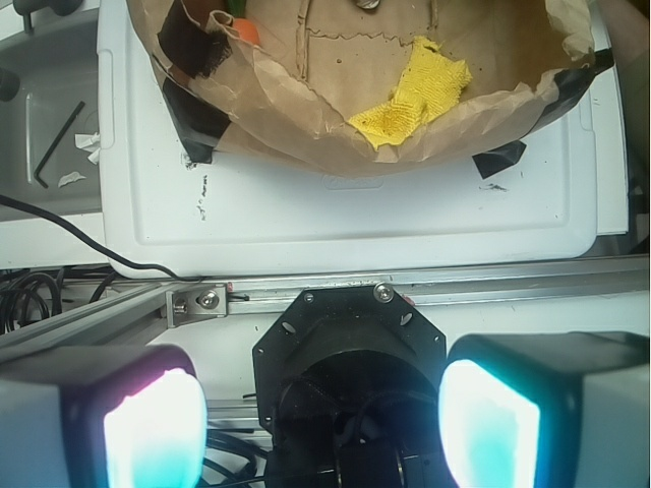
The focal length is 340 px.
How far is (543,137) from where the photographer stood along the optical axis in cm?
26.6

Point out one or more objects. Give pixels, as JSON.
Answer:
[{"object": "metal rail", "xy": [407, 289]}, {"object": "white desk", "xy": [357, 214]}]
